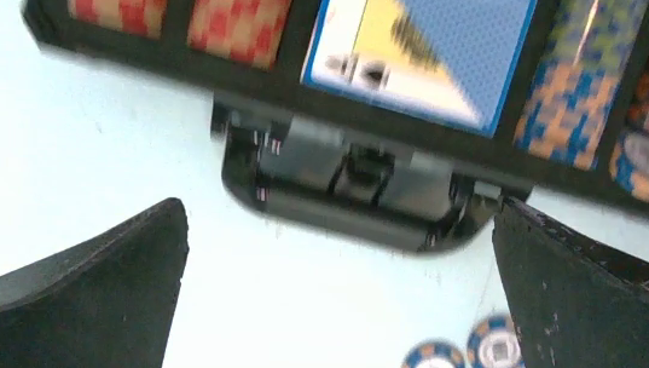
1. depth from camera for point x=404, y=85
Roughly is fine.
23 centimeters
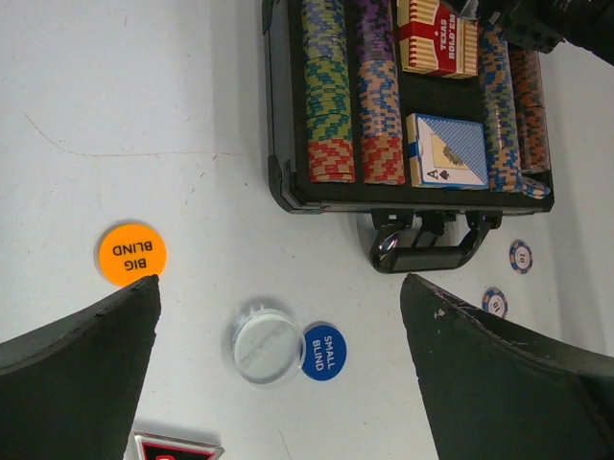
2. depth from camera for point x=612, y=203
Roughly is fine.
64 centimeters
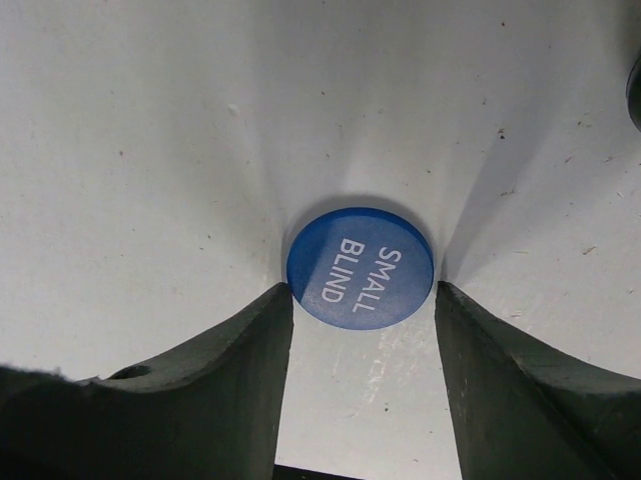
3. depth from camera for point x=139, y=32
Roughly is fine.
11 centimeters
